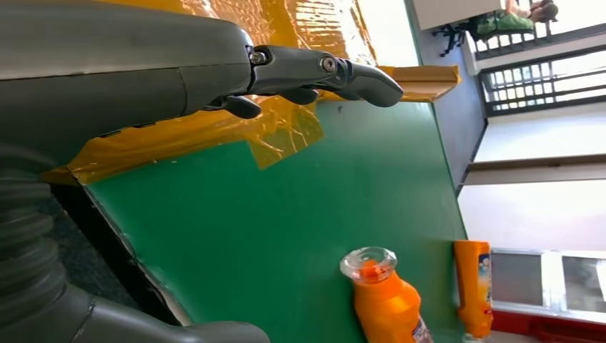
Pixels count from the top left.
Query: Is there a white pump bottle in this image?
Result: nope
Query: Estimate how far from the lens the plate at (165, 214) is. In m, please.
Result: not in this picture
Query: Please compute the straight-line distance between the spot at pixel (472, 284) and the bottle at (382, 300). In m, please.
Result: 0.321
